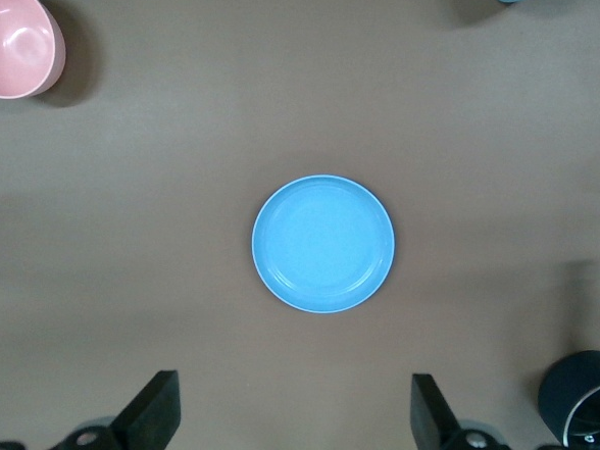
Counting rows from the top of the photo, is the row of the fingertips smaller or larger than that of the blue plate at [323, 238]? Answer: larger
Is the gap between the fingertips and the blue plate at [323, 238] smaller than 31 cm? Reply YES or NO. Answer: NO
